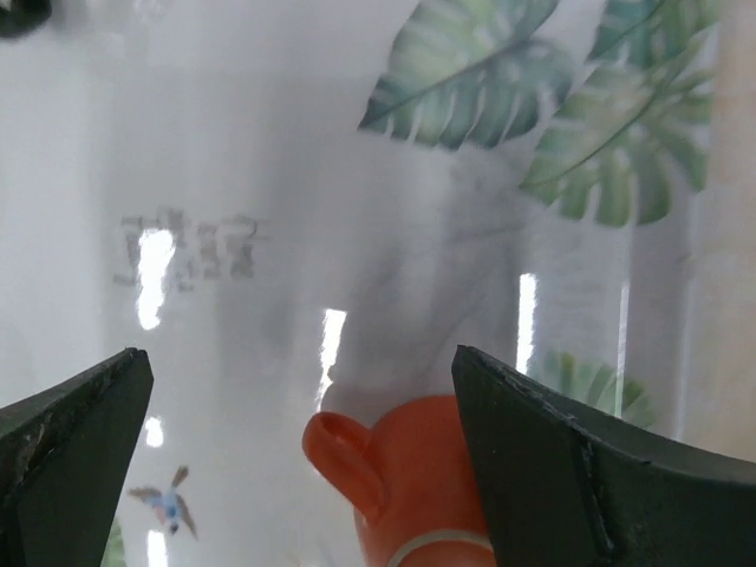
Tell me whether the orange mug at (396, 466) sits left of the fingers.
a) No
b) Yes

a

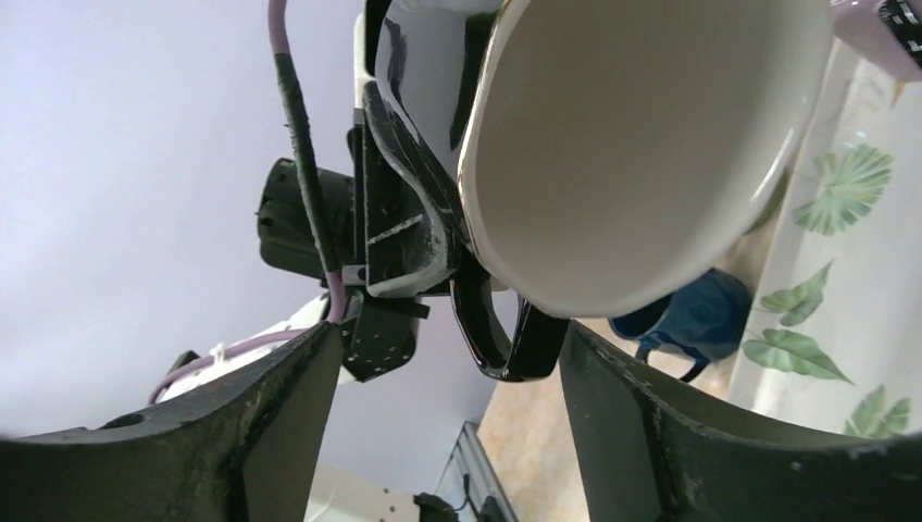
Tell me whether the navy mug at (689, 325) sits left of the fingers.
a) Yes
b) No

b

